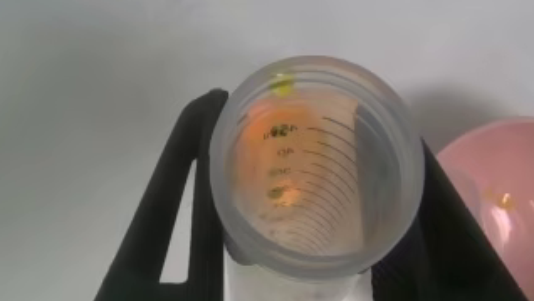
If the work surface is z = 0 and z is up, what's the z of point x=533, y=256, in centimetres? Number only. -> 2.0
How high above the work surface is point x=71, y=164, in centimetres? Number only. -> 0.0
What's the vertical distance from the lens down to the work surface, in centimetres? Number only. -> 33.6
